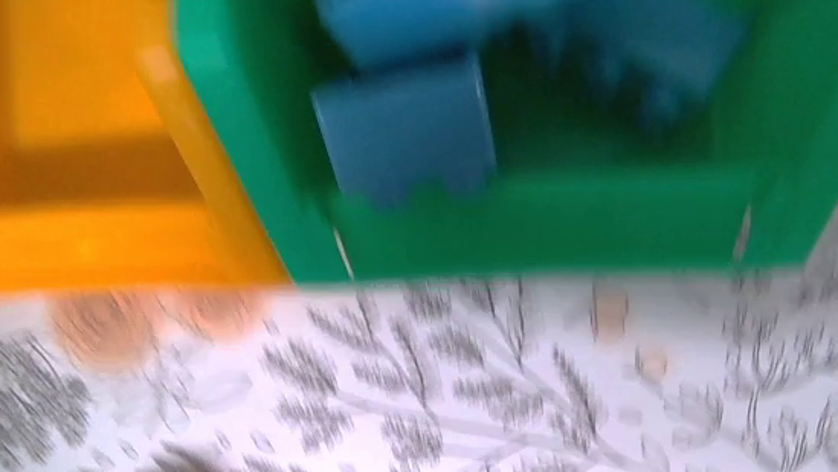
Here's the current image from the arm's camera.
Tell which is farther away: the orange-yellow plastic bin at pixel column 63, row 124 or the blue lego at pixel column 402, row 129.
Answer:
The orange-yellow plastic bin is deeper.
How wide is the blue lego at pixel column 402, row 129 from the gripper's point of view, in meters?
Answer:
0.02 meters wide.
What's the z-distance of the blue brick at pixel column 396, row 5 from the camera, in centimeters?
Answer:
It's roughly 12 centimeters from the lens.
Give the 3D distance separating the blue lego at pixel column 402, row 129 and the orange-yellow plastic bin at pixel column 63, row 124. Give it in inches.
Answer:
About 6 inches.
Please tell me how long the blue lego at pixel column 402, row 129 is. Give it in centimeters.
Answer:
That's around 3 centimeters.
